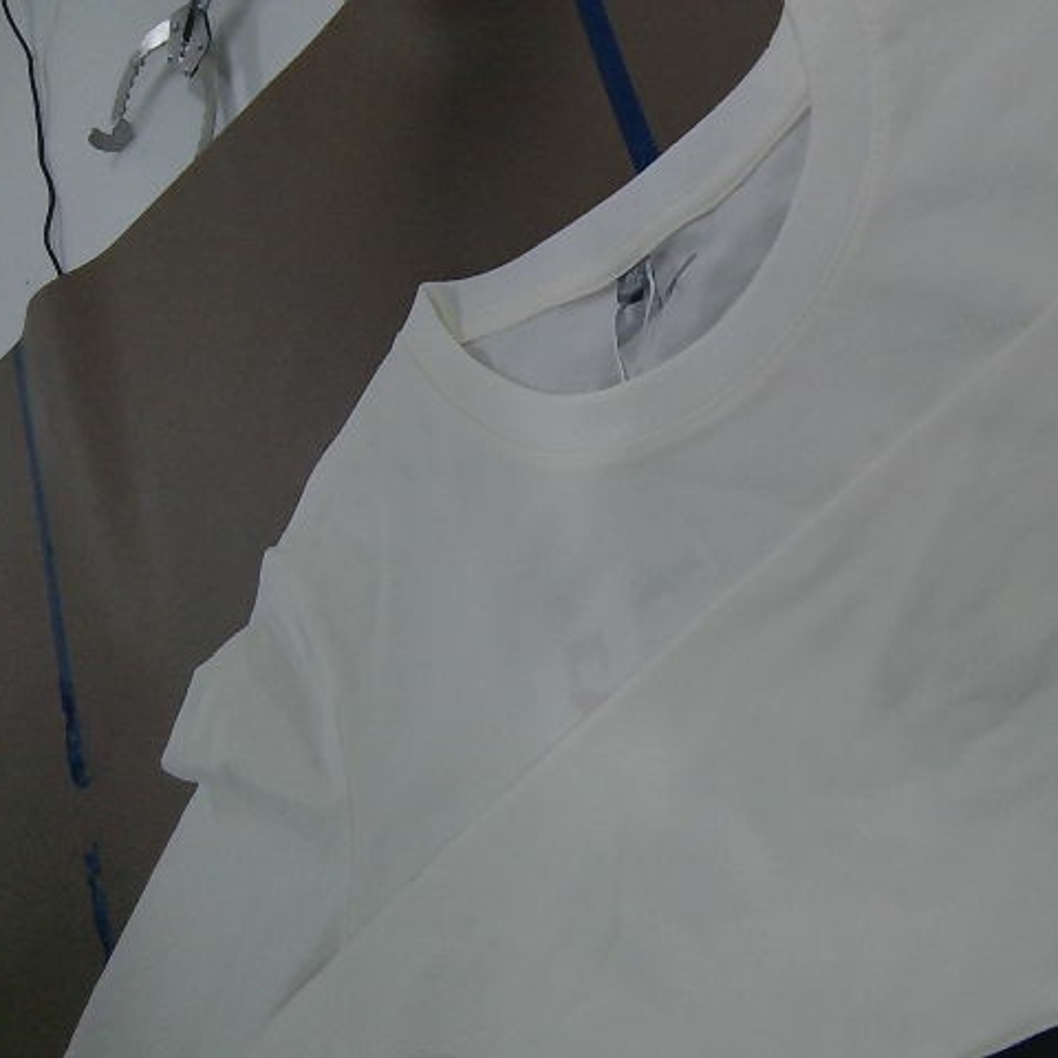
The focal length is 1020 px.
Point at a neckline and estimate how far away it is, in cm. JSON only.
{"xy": [814, 67], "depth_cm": 31.7}
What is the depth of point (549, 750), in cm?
34.5
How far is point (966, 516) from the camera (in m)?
0.277
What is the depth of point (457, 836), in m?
0.363
